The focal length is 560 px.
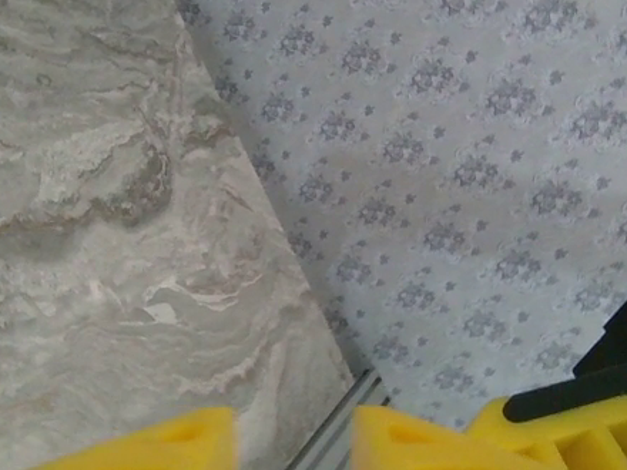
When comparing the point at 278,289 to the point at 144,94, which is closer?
the point at 144,94

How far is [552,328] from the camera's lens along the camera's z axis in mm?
641

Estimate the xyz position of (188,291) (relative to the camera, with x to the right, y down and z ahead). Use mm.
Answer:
(-122, 55, 541)

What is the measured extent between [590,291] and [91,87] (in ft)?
1.821

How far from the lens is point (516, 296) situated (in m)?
0.648

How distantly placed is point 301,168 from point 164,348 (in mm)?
321

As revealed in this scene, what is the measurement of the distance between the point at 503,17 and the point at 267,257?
14.14 inches

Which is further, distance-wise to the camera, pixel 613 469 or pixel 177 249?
pixel 177 249

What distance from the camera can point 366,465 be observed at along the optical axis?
0.255 ft

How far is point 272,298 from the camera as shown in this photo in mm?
638

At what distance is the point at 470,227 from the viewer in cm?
64.9

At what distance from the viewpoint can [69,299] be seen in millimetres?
438

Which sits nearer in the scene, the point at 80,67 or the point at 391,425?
the point at 391,425

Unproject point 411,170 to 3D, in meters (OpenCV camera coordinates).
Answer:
(0.114, -0.076, 0.663)

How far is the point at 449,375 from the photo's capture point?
716 millimetres

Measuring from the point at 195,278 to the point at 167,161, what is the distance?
0.126 m

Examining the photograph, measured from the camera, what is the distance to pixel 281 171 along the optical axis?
74.6cm

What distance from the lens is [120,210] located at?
19.96 inches

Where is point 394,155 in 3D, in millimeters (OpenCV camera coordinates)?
(94, -94, 667)

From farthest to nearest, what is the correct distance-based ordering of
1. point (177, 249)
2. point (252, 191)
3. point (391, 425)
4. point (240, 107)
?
point (240, 107)
point (252, 191)
point (177, 249)
point (391, 425)

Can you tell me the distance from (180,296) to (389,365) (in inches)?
13.30

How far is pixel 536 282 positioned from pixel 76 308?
47.9cm

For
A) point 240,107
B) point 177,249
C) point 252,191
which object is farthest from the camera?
point 240,107
